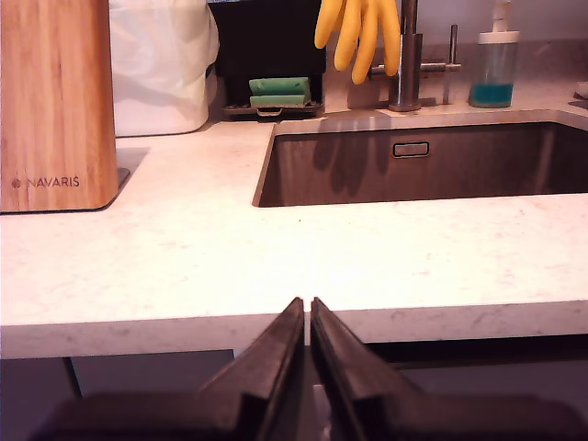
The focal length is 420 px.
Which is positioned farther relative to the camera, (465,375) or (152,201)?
(152,201)

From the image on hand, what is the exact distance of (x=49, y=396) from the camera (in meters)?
0.17

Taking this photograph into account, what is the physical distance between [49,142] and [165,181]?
0.309ft

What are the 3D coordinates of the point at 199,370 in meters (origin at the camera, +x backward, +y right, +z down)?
(-0.175, -0.042, 0.063)

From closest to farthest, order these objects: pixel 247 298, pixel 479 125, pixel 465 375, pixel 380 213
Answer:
pixel 465 375
pixel 247 298
pixel 380 213
pixel 479 125

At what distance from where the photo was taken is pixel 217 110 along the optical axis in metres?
0.71

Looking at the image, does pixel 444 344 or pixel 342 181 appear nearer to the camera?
pixel 444 344

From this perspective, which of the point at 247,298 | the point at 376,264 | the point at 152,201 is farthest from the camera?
the point at 152,201

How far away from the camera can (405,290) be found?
0.19 m

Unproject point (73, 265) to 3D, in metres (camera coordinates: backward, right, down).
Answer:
(-0.221, -0.119, 0.024)

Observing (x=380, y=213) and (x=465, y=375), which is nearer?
(x=465, y=375)

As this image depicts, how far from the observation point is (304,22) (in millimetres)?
629

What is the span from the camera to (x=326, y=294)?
18.6cm

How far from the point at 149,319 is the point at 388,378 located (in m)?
0.12

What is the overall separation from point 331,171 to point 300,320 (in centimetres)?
58.8

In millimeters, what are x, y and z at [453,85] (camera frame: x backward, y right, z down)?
(-736, 270, -237)

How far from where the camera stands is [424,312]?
0.17 m

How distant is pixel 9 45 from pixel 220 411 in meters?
0.34

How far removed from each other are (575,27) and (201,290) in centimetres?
81.9

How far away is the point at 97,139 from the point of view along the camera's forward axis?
0.29 meters

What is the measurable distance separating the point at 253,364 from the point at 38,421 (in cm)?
14.1

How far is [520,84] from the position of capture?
0.74 meters

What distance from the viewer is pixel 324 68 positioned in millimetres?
658
